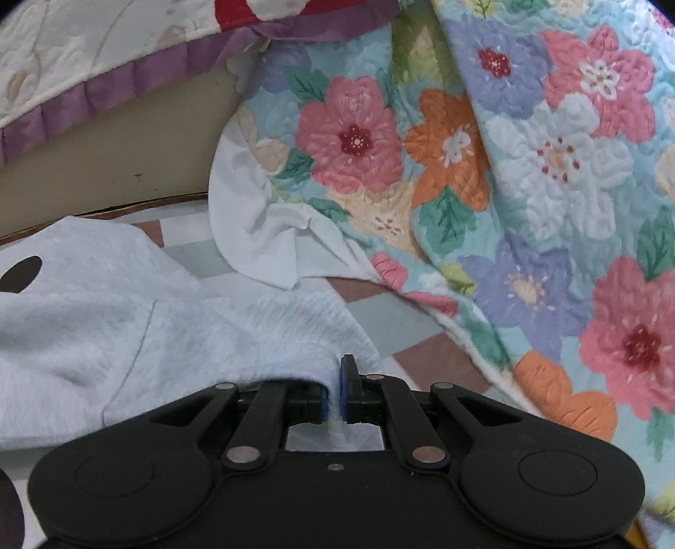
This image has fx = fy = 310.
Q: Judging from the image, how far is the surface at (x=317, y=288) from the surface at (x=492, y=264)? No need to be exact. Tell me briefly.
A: Looks like 18 centimetres.
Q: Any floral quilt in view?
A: yes
